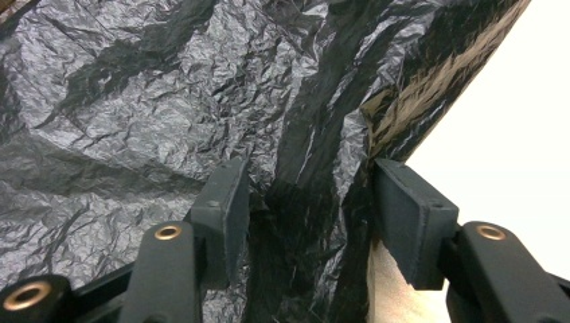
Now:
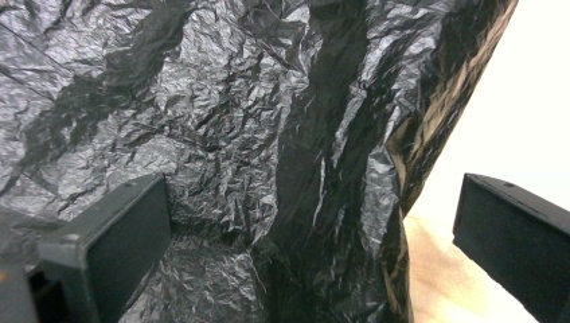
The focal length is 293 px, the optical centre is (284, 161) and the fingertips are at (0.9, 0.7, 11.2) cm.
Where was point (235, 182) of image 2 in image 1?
[241, 147]
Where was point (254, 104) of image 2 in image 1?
[267, 81]
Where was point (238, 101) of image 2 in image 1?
[253, 77]
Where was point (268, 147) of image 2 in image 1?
[274, 121]
